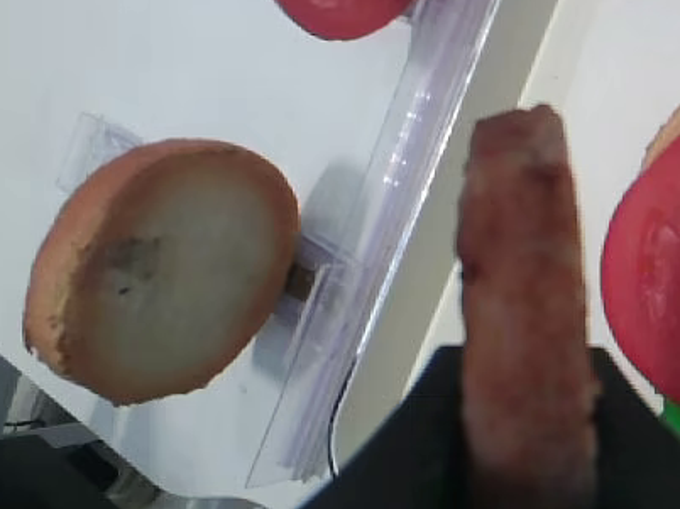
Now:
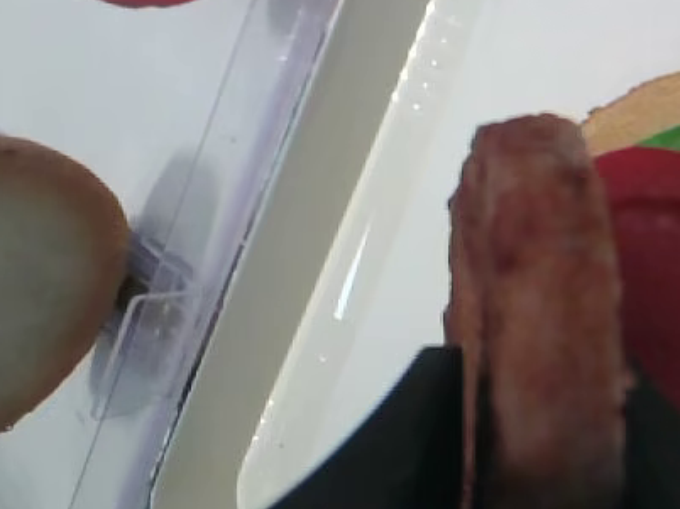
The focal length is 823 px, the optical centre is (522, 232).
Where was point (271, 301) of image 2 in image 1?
[425, 268]
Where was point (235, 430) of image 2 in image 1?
[393, 377]
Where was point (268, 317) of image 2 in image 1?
[422, 281]
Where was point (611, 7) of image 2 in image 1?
out of view
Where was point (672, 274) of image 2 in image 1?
out of view
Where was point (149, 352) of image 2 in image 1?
[316, 321]
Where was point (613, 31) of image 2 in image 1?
out of view
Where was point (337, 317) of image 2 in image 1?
hidden
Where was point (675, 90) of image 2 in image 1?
out of view
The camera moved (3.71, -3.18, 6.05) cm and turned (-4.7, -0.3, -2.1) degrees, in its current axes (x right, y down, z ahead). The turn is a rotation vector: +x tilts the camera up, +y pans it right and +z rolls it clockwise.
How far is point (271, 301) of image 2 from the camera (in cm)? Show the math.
In image 1: (425, 268)
Lens distortion: small
Corrected for the turn = (425, 268) rotated by (4.7, 0.3, 2.1) degrees = (429, 197)
Shift in x = 429 − 271 = 158 px
Pixels from centre = 429 − 522 = -93 px
Depth = (focal length × move right − pixels from centre × move ahead) ÷ shift = (823 × 3.71 − (-93) × 6.05) ÷ 158 = (3053.33 − (-562.65)) ÷ 158 = 3615.98 ÷ 158 = 22.9 cm
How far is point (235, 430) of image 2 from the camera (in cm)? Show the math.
In image 1: (393, 377)
Lens distortion: small
Corrected for the turn = (393, 377) rotated by (4.7, 0.3, 2.1) degrees = (395, 303)
Shift in x = 395 − 235 = 160 px
Pixels from centre = 395 − 522 = -127 px
Depth = (focal length × move right − pixels from centre × move ahead) ÷ shift = (823 × 3.71 − (-127) × 6.05) ÷ 160 = (3053.33 − (-768.35)) ÷ 160 = 3821.68 ÷ 160 = 23.9 cm
